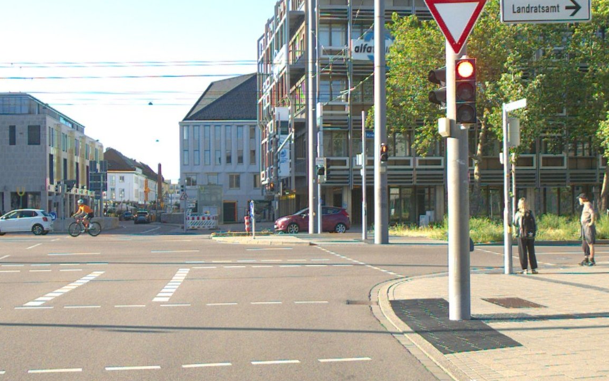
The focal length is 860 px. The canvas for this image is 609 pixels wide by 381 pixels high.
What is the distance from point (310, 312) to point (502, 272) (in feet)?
25.5

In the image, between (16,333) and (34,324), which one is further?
(34,324)

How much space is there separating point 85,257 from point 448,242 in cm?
1271

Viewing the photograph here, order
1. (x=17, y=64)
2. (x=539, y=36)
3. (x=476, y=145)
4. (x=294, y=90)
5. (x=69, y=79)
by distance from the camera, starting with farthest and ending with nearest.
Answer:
(x=294, y=90)
(x=476, y=145)
(x=539, y=36)
(x=69, y=79)
(x=17, y=64)

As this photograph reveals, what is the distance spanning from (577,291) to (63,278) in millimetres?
10002

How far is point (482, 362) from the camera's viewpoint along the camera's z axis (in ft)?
27.2

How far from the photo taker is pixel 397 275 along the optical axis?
60.2 feet

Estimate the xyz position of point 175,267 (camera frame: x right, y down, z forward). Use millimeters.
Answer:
(-3072, 1749, 20253)

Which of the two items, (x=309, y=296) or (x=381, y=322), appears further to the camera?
(x=309, y=296)

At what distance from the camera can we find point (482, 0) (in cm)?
1127

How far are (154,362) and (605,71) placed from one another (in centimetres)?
5308

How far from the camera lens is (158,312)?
12.0 meters

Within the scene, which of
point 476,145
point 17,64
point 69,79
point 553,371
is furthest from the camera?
point 476,145

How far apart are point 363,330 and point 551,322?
7.72 feet

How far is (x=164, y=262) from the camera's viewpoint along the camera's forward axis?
71.9 ft

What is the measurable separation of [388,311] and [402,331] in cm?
187

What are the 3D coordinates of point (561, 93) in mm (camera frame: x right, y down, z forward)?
(18122, -6461, 61142)

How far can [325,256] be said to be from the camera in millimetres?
23853

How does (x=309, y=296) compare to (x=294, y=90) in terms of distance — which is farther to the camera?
(x=294, y=90)

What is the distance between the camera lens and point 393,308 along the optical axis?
41.6 ft

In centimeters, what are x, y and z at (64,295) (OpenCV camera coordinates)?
(-404, 168, 1428)

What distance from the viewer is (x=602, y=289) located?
1463cm

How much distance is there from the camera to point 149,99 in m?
36.7
